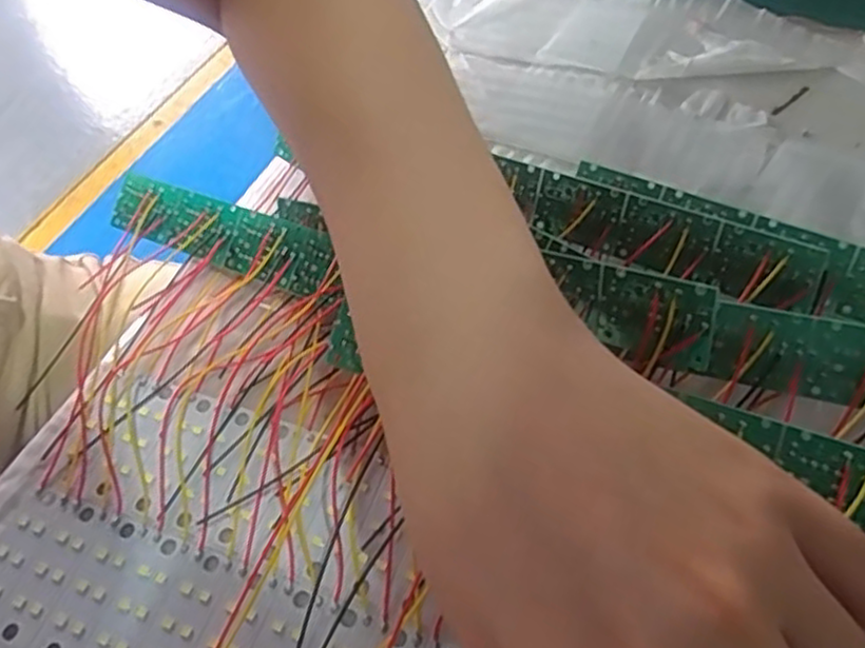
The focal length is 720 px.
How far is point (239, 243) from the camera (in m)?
0.290
